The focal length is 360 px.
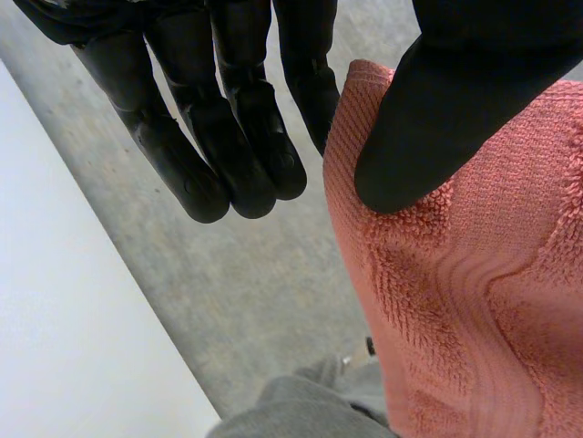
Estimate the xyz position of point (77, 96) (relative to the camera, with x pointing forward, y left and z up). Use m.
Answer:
(0.657, 0.397, 0.233)

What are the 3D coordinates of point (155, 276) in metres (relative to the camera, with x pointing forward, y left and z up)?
(0.677, 0.260, -0.102)

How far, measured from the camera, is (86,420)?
1.452 feet

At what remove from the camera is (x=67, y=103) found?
2.155 feet

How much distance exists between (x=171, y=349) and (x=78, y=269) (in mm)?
226

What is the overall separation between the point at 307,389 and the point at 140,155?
0.504 m

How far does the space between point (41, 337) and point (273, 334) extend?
381 millimetres

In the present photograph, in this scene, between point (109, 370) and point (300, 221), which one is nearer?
point (109, 370)

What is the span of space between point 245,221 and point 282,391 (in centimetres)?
33.2

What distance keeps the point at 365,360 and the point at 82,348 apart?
1.267 feet

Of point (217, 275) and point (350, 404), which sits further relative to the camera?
point (217, 275)

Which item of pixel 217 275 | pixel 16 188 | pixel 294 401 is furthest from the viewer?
pixel 217 275

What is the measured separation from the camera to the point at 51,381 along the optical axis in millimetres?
424

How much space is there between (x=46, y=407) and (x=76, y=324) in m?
0.113

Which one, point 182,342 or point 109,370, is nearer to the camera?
point 109,370

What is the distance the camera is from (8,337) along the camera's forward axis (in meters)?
0.404

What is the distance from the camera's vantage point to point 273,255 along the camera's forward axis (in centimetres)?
68.8

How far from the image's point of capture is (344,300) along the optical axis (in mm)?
696

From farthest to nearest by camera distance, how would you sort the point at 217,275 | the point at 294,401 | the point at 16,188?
the point at 217,275, the point at 16,188, the point at 294,401

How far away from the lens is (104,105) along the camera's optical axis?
0.659m

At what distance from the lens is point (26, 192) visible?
0.530 metres

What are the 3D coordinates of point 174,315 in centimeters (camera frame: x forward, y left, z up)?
(68.1, 22.5, -17.8)

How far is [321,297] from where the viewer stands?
0.694 metres
